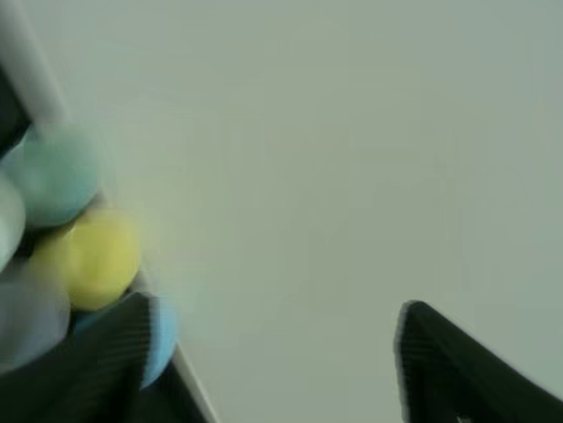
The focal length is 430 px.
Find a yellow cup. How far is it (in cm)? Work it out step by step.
Location: (88, 258)
Opposite edges: (65, 287), (124, 219)
Apparent span = sqrt((124 - 65)^2 + (287 - 219)^2) = 90 px
Real span ≈ 8.6 cm
Distance = focal length * real span / apparent span = 430 * 8.6 / 90 = 41.1 cm
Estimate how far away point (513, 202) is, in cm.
38.4
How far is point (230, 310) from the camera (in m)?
0.428
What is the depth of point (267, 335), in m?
0.428
